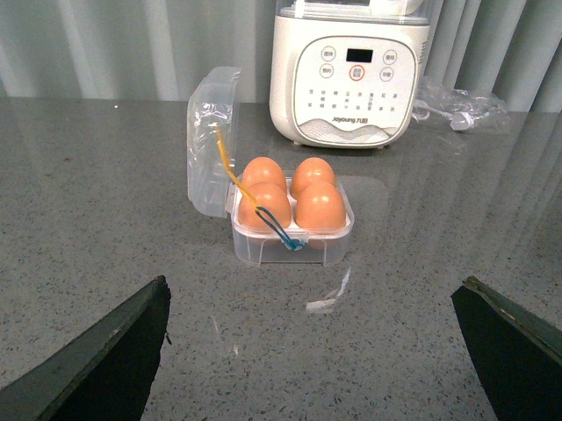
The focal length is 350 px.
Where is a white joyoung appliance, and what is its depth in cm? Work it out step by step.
Location: (348, 57)
Edge pixels: (272, 74), (419, 74)
Apparent size = 419 - 272 = 147 px
True size ≈ 18.8 cm
Depth = focal length * true size / apparent size = 350 * 18.8 / 147 = 44.8 cm
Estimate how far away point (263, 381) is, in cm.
20.4
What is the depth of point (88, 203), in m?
0.360
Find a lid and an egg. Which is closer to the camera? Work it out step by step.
Lid: pixel (212, 107), depth ≈ 22.2 cm
Egg: pixel (313, 170), depth ≈ 31.5 cm
Comparison: 22.2 < 31.5
Closer: lid
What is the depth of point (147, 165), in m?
0.446
